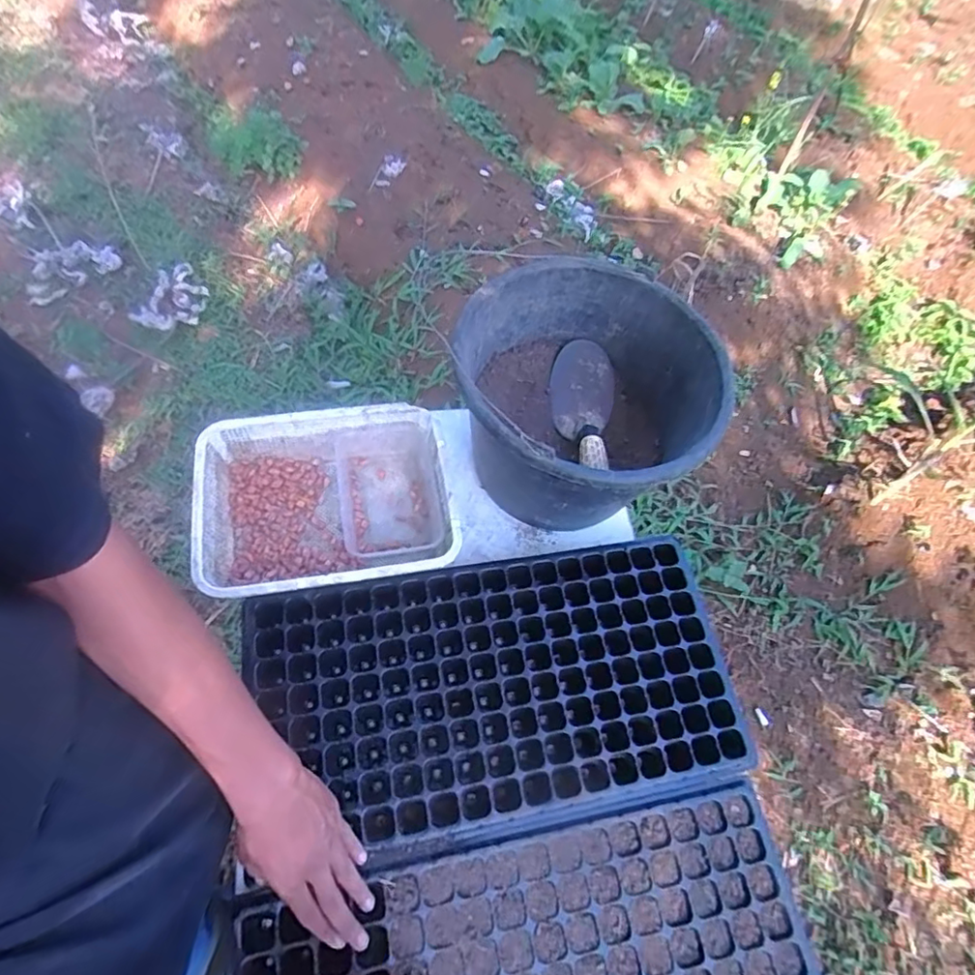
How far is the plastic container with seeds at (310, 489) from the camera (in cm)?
68.4
